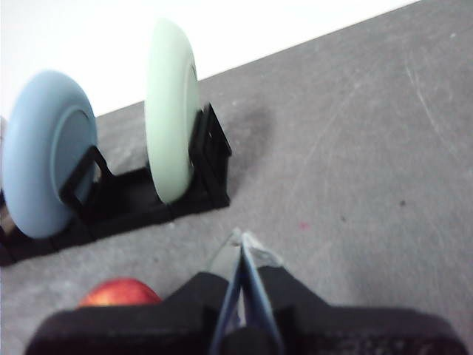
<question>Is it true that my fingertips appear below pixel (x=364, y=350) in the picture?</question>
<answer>No.</answer>
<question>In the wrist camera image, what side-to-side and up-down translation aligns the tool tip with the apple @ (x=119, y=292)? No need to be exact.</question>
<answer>It needs 9 centimetres to the left and 10 centimetres down.</answer>
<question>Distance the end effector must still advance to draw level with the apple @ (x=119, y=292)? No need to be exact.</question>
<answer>9 centimetres in the pointing direction.</answer>
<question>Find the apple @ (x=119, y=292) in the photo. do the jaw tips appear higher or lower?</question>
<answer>The jaw tips are higher in the photo.</answer>
